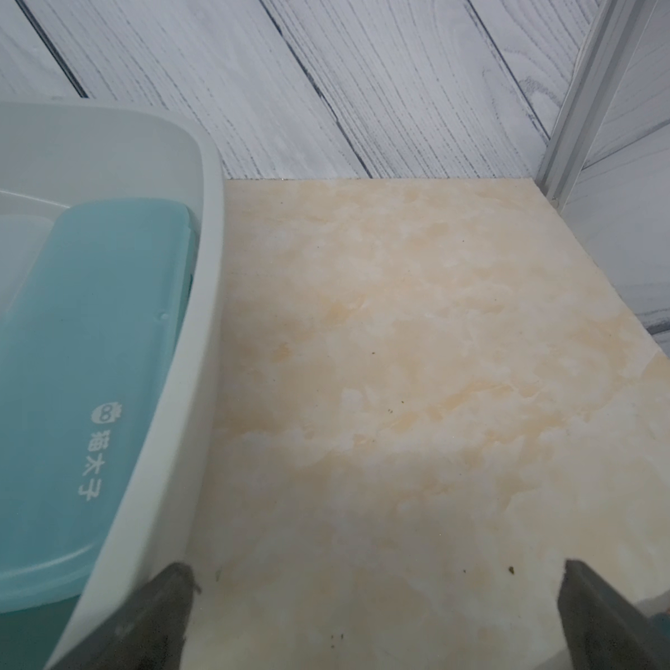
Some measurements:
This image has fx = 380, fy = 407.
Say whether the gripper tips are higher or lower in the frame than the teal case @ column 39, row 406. Lower.
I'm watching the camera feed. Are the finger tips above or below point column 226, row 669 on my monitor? Above.
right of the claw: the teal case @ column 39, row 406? No.
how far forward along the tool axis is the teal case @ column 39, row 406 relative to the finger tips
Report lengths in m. 0.058 meters.
